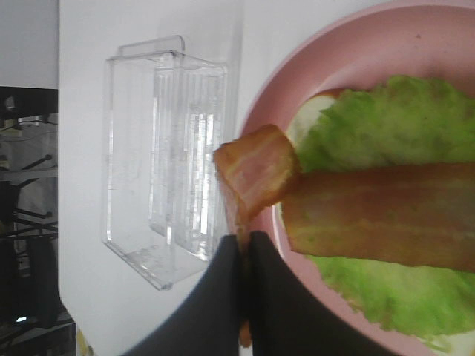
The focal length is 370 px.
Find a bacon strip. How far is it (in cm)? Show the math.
Pixel: (408, 215)
Edge pixels: (378, 168), (378, 259)
Size in pixels = 259 - 168 = 91 px
True size ~ 4.3 cm
Depth = focal length * true size / size in pixels = 370 * 4.3 / 91 = 17.5 cm
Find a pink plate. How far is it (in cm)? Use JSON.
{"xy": [419, 38], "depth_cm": 18.0}
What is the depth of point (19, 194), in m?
2.610
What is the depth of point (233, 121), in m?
0.300
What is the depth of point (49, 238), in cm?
199.3
